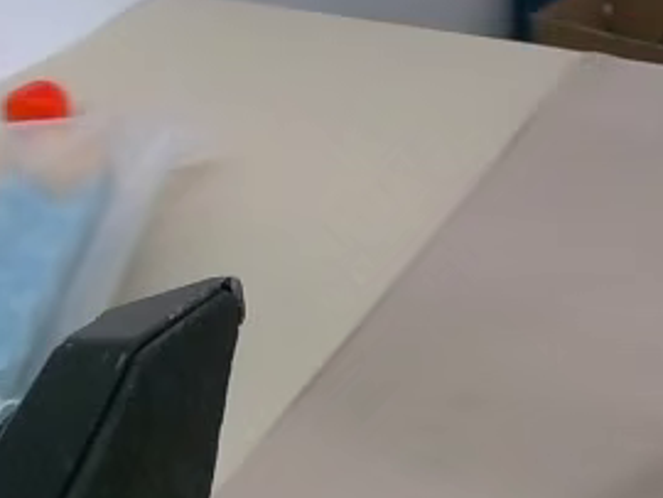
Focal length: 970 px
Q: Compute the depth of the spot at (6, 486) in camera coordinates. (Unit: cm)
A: Approximately 6.7 centimeters.
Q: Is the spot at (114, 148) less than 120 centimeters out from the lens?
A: Yes
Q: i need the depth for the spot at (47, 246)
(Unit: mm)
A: Its depth is about 469 millimeters.
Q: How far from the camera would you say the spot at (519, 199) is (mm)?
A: I'd estimate 564 millimeters.
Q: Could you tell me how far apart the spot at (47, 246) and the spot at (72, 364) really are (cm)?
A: The distance is about 40.5 centimeters.
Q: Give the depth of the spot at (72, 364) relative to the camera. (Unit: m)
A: It's 0.079 meters away.
